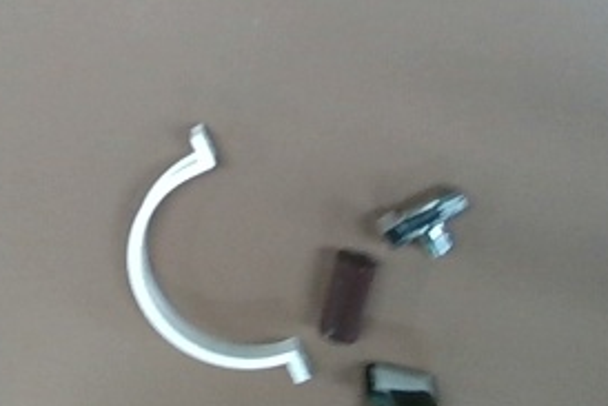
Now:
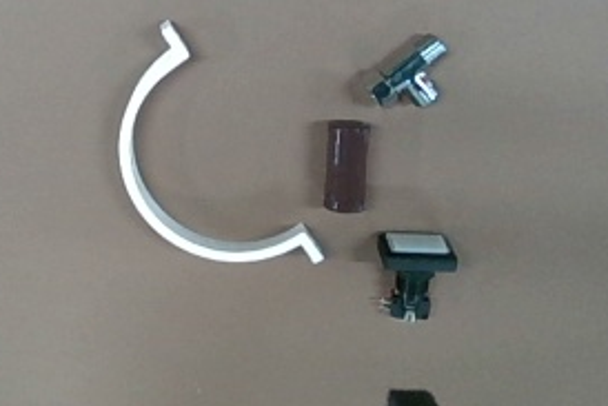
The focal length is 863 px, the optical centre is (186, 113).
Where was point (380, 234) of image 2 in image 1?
[369, 364]
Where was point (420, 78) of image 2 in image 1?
[436, 230]
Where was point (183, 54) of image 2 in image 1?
[209, 161]
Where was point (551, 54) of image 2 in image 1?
[570, 228]
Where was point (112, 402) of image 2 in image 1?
out of view
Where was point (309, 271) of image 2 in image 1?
[293, 388]
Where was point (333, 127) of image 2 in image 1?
[342, 257]
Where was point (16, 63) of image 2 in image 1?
[47, 136]
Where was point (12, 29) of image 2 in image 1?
[49, 104]
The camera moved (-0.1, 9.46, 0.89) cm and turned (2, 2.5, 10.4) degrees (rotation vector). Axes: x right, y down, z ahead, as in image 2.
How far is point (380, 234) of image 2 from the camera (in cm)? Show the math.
Match in image 1: (369, 364)
Lens distortion: small
With the camera's turn undone = (369, 364) rotated by (-2, -2.5, -10.4) degrees = (377, 360)
Shift in y = 360 - 234 = 126 px
Pixels from centre = 360 - 113 = 247 px
Depth = (focal length * move down - pixels from centre * move ahead) / shift = (863 * 9.46 - 247 * 0.89) / 126 = (8163.98 - 219.83) / 126 = 7944.15 / 126 = 63.0 cm
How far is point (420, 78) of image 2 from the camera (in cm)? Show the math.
Match in image 1: (436, 230)
Lens distortion: small
With the camera's turn undone = (436, 230) rotated by (-2, -2.5, -10.4) degrees = (416, 216)
Shift in y = 216 - 78 = 138 px
Pixels from centre = 216 - 113 = 103 px
Depth = (focal length * move down - pixels from centre * move ahead) / shift = (863 * 9.46 - 103 * 0.89) / 138 = (8163.98 - 91.67) / 138 = 8072.31 / 138 = 58.5 cm
